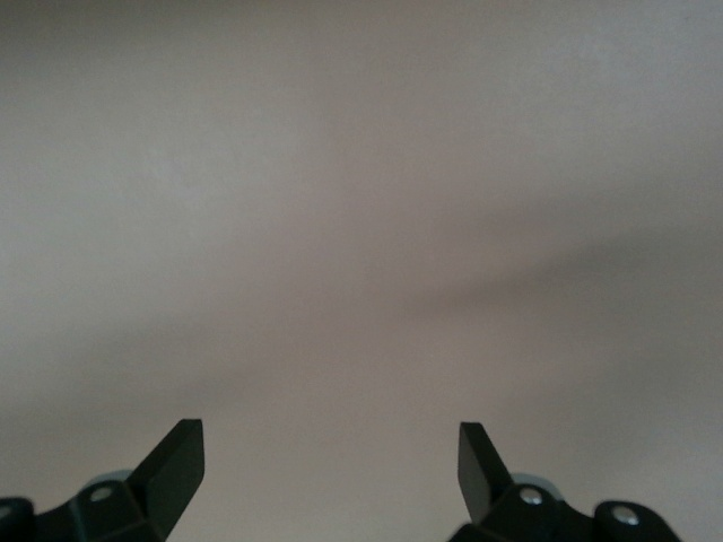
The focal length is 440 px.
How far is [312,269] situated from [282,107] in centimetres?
17.9

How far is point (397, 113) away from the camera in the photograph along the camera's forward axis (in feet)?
1.52

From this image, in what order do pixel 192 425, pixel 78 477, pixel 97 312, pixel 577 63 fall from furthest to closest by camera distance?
pixel 78 477, pixel 97 312, pixel 577 63, pixel 192 425

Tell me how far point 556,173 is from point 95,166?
510mm

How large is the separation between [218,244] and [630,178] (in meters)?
0.46

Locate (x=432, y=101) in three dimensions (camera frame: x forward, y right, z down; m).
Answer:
(0.461, 0.072, -0.182)

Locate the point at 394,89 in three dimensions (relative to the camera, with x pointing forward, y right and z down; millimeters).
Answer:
(459, 32, -193)

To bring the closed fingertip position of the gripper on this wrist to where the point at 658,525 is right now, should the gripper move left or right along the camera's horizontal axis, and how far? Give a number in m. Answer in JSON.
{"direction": "right", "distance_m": 0.074}

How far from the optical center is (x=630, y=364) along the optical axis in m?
0.52

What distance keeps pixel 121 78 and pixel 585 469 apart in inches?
28.17

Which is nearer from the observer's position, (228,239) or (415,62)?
(415,62)

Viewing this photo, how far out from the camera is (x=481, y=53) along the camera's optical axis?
0.45 m

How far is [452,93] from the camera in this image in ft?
1.50

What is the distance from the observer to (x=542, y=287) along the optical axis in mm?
503

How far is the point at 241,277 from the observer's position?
50.9 centimetres

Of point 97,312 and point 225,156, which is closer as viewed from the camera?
point 225,156

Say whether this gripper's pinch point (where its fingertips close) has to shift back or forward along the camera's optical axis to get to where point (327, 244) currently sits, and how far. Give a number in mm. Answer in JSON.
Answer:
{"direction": "forward", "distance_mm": 334}

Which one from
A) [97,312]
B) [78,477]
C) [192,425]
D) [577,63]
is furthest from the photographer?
[78,477]

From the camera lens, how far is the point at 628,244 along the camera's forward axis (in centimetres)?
48.9

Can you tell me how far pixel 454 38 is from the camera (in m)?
0.45

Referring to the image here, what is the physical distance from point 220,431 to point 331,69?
45.2 centimetres

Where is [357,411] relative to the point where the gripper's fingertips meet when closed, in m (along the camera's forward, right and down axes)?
(0.379, 0.002, 0.113)

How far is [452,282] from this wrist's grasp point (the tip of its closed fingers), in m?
0.36

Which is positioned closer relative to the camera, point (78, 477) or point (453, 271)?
point (453, 271)

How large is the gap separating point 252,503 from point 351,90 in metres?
0.53

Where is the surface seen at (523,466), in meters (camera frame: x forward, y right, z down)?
(0.554, 0.203, 0.248)

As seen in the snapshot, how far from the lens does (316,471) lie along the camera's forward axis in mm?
563
